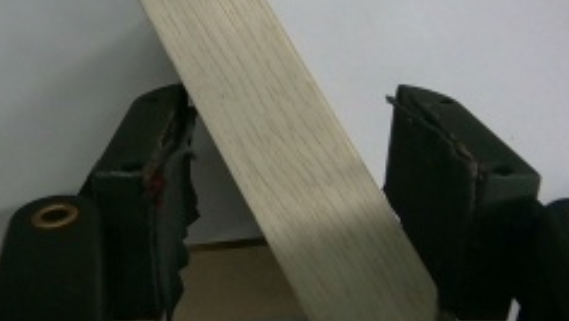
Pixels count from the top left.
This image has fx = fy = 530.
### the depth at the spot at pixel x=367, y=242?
~87 mm

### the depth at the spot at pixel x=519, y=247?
~81 mm

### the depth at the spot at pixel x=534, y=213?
~78 mm

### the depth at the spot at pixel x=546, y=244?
~73 mm

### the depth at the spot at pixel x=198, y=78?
~89 mm

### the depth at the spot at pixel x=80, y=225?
~68 mm

